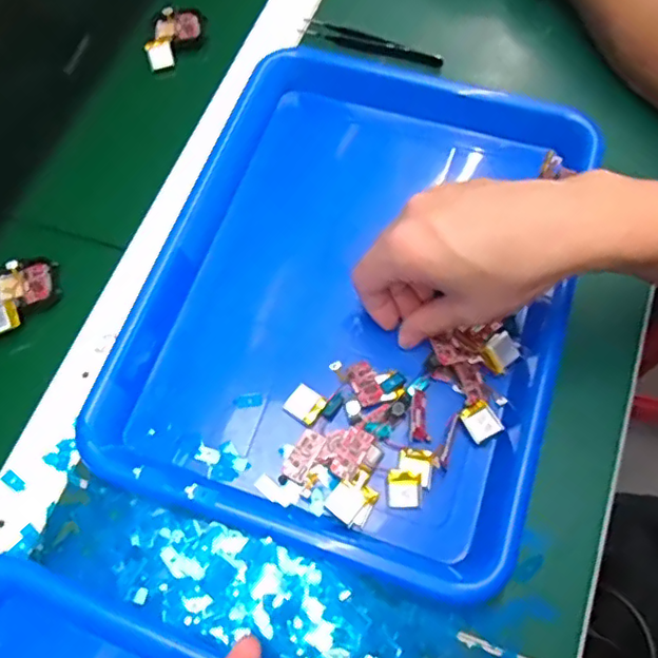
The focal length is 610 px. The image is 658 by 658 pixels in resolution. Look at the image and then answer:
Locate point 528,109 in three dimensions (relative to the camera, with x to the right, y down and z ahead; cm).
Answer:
(13.7, -15.1, 43.3)

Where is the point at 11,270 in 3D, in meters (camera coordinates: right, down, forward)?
(-0.214, -0.039, 0.409)

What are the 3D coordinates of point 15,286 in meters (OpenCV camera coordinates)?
(-0.210, -0.028, 0.407)

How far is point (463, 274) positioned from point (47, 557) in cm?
27.6

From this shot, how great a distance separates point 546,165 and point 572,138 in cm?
3.7

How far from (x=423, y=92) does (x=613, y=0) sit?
6.20 inches

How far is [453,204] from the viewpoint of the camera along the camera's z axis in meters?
0.325

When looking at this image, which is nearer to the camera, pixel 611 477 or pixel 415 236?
pixel 415 236

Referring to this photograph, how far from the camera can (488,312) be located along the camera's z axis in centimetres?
32.6

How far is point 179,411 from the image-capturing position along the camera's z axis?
1.231 feet

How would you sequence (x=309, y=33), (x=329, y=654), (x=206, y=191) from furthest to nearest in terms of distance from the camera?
1. (x=309, y=33)
2. (x=206, y=191)
3. (x=329, y=654)

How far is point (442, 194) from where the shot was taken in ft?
1.095

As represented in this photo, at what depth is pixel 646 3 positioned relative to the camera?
0.443 m

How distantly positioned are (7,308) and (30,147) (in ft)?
2.550

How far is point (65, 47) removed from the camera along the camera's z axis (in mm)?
1078

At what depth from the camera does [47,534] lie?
0.342 meters

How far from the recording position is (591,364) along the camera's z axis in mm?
385

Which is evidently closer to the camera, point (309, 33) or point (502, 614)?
point (502, 614)

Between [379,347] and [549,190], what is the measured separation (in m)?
0.137

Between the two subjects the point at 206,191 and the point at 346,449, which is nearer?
the point at 346,449

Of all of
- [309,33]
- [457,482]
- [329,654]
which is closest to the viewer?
[329,654]

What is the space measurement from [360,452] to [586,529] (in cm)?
13.4

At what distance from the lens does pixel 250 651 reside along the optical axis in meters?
0.245
